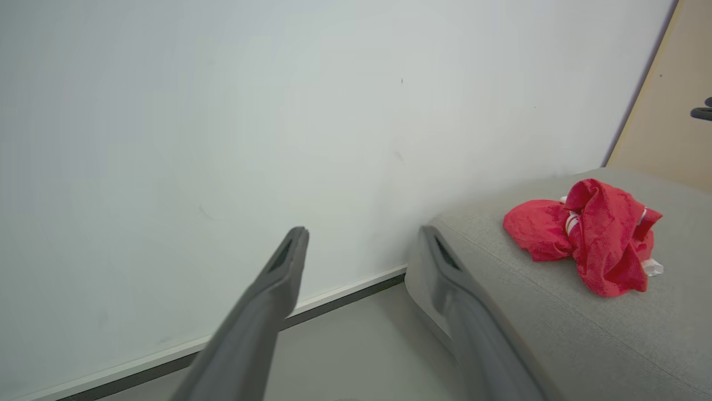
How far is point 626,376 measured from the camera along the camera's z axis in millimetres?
341

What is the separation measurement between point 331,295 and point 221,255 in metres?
0.317

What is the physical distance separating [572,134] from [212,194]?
50.73 inches

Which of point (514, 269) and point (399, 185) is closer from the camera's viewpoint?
point (514, 269)

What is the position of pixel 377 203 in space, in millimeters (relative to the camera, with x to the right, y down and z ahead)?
(55, -25, 680)

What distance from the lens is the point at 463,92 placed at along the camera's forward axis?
2.166ft

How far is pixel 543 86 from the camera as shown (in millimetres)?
816

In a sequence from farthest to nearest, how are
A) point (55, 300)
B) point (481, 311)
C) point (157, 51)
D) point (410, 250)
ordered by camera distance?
point (410, 250), point (55, 300), point (157, 51), point (481, 311)

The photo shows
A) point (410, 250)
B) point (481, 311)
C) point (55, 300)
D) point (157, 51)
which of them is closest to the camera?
point (481, 311)

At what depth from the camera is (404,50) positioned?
0.533m

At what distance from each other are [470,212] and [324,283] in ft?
1.315

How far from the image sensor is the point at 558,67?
81.5cm

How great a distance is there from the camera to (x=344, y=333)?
71.0 centimetres

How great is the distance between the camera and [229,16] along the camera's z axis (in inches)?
14.67

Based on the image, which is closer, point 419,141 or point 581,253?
point 581,253

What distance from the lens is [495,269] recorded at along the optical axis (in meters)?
0.498

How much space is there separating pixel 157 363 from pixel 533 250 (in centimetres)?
76.4

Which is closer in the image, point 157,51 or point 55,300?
point 157,51

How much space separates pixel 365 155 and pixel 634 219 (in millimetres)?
469

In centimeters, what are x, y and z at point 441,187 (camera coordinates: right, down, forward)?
(24.5, -7.4, 77.9)

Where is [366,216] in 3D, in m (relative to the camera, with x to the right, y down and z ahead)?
(0.027, 0.010, 0.683)

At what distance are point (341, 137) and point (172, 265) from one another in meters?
0.398

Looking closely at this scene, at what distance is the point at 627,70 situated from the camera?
3.527 feet
